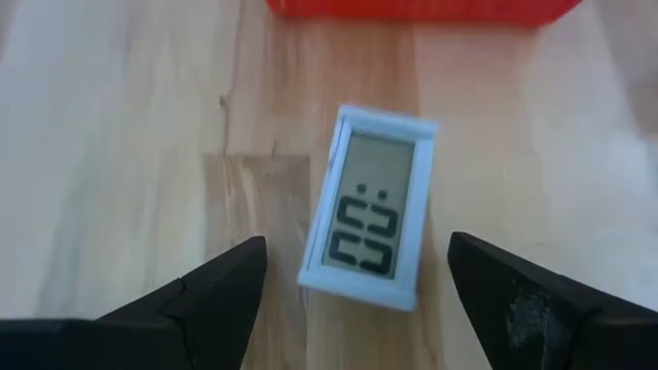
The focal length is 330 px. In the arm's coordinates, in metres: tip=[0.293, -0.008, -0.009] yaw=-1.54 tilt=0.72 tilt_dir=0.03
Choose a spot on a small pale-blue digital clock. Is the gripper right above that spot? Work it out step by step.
Small pale-blue digital clock: pixel (372, 220)
Going straight down, the gripper lands at: (361, 246)
Gap right in the picture ≈ 0.003 m
Gap up in the picture ≈ 0.007 m
Picture right, in the arm's axes = (cos(yaw), sin(yaw)) = (cos(-1.54), sin(-1.54)) = (0.031, -1.000)
Picture up, in the arm's axes = (-sin(yaw), cos(yaw)) = (1.000, 0.031)
Move = gap right · picture right + gap up · picture up = 0.003 · (0.031, -1.000) + 0.007 · (1.000, 0.031) = (0.007, -0.003) m
Target = tip + move = (0.293, -0.008) + (0.007, -0.003) = (0.300, -0.011) m
Length of the move = √(0.007² + (-0.003)²) = 0.008 m
Lined up (within 0.02 m)? 0.008 < 0.02, so yes
